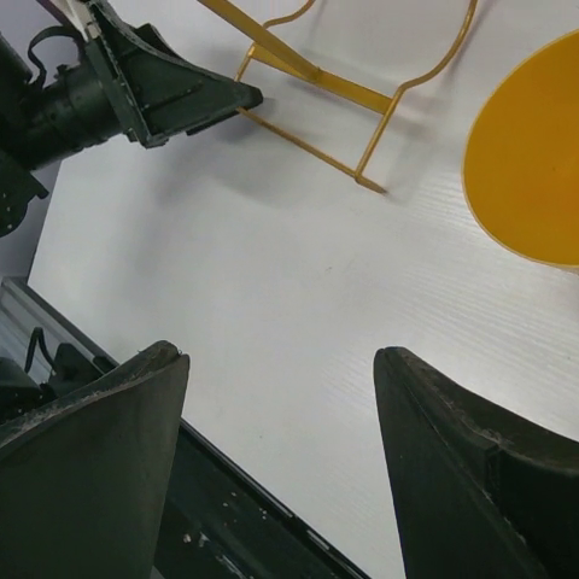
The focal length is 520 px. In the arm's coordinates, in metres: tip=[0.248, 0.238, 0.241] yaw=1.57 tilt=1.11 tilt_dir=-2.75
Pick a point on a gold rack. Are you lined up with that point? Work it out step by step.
Gold rack: pixel (286, 57)
Where the gripper would land, going straight down: (507, 346)
Gap right in the image ≈ -0.148 m
Gap up in the image ≈ 0.227 m
Image right, in the arm's axes = (cos(yaw), sin(yaw)) = (cos(1.57), sin(1.57)) = (0.001, 1.000)
Image up, in the arm's axes = (-sin(yaw), cos(yaw)) = (-1.000, 0.001)
Move = gap right × image right + gap up × image up = -0.148 × (0.001, 1.000) + 0.227 × (-1.000, 0.001) = (-0.227, -0.148) m
Target = tip + move = (0.248, 0.238) + (-0.227, -0.148) = (0.021, 0.090) m
Distance to move = √((-0.227)² + (-0.148)²) = 0.271 m
Lined up (within 0.02 m)? 0.271 ≥ 0.02, so no
